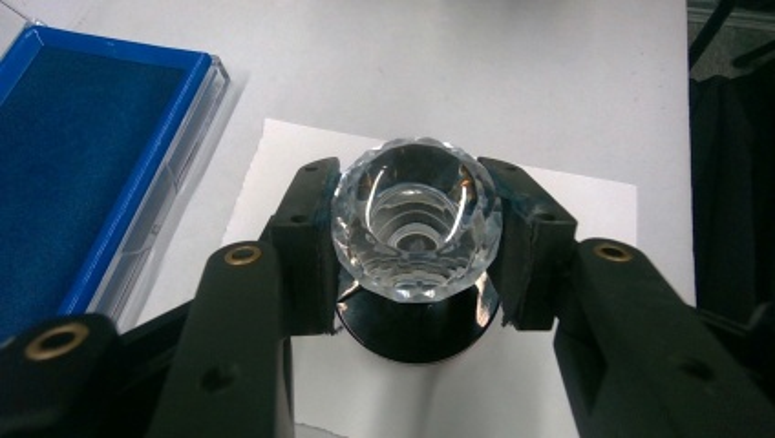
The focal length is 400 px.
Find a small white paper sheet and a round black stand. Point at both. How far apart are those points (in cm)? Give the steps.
Small white paper sheet: pixel (490, 393), depth ≈ 12.2 cm
Round black stand: pixel (412, 333), depth ≈ 10.9 cm
Difference in the image plane ≈ 3.4 cm
Depth difference = 12.2 - 10.9 = 1.3 cm
Straight-line distance = √(difference in the image plane² + depth difference²) = √(3.4² + 1.3²) = 3.6 cm
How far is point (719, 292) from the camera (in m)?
0.178
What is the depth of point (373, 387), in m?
0.124
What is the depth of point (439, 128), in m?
0.158
